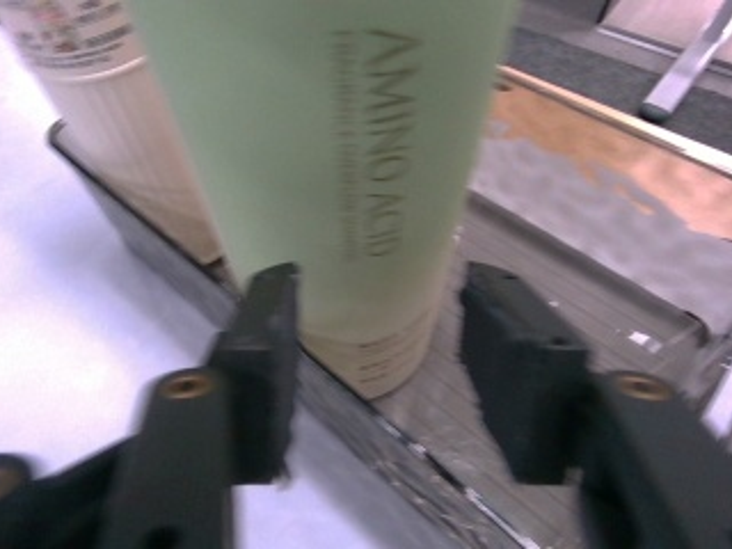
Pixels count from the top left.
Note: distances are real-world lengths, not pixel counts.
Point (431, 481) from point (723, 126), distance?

141.4 cm

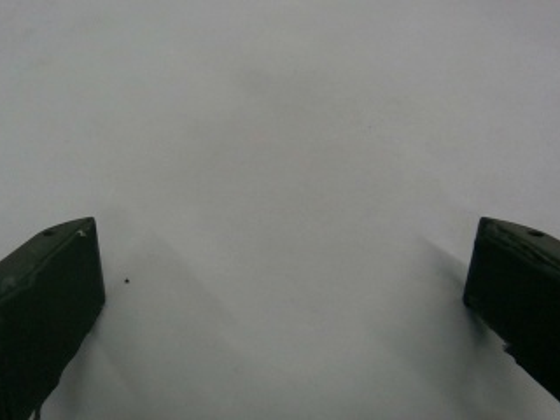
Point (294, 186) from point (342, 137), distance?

2.4 cm

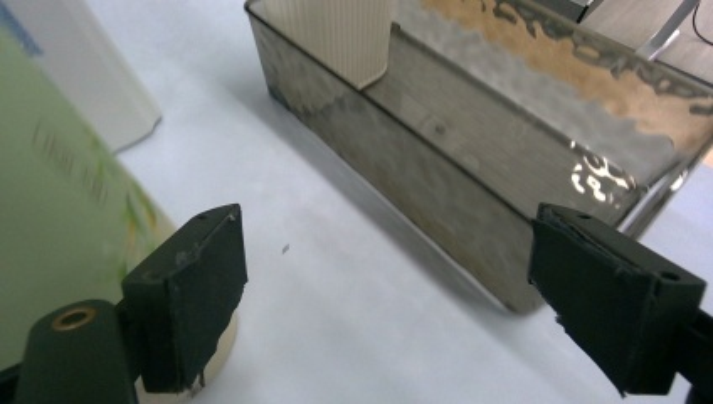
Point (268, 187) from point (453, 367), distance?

16.4 cm

